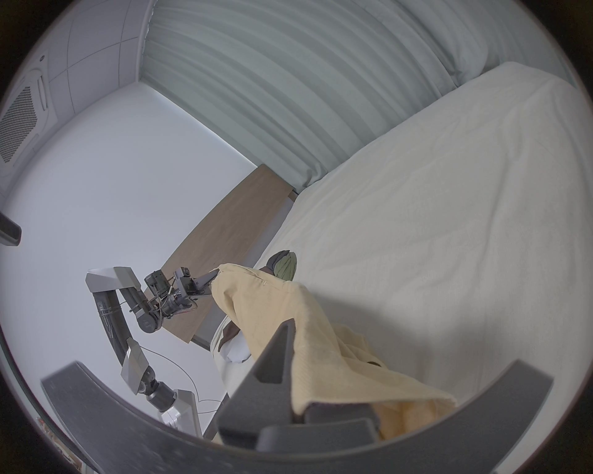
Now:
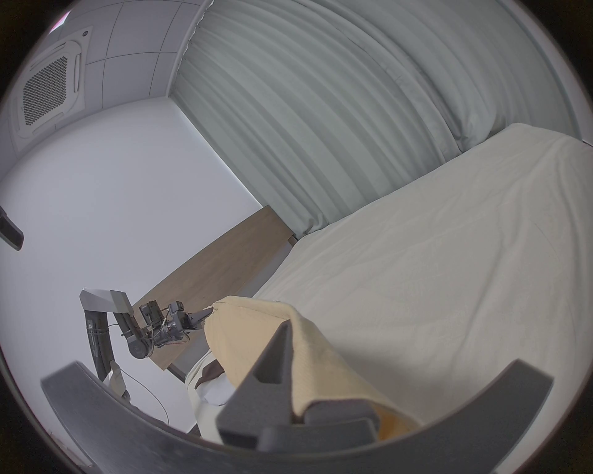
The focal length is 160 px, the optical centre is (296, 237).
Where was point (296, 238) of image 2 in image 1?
[296, 192]
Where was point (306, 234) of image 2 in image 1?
[306, 186]
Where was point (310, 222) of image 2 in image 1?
[308, 173]
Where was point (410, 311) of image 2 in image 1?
[422, 228]
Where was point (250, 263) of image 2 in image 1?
[254, 223]
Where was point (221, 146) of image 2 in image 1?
[204, 113]
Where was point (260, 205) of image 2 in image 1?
[255, 165]
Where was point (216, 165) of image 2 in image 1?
[203, 133]
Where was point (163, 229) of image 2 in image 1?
[161, 206]
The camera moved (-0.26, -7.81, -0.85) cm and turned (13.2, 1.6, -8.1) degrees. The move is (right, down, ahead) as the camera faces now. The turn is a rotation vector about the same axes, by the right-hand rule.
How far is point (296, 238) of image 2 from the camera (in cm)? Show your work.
Match in image 1: (296, 192)
Lens distortion: small
Without the rotation = (296, 192) rotated by (-13.2, -1.6, 8.1) degrees = (295, 230)
Shift in y = 230 - 238 = -8 px, too small to triangulate
Depth by eye ≈ 159.6 cm
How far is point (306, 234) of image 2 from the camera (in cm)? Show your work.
Match in image 1: (306, 186)
Lens distortion: small
Without the rotation = (306, 186) rotated by (-13.2, -1.6, 8.1) degrees = (305, 226)
Shift in y = 226 - 234 = -8 px, too small to triangulate
Depth by eye ≈ 150.9 cm
